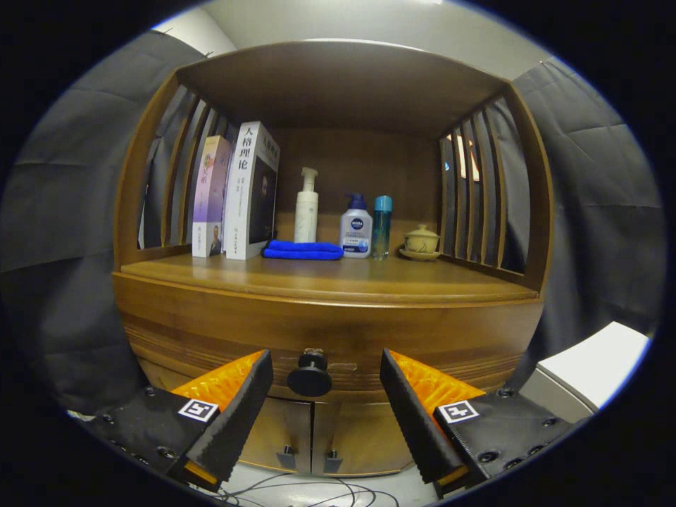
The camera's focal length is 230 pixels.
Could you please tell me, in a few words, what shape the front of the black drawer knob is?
Round, like a disc
Of the slim blue bottle at <382, 225> and the spot at pixel <374, 132>, which is a longer way from the camera?
the spot at pixel <374, 132>
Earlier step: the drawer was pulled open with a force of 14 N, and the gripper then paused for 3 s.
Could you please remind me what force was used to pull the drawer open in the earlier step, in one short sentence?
The drawer was pulled open with a force of 14 N.
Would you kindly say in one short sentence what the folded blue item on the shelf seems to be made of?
It seems to be made of soft fabric.
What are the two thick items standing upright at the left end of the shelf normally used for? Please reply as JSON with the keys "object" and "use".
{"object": "books", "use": "reading"}
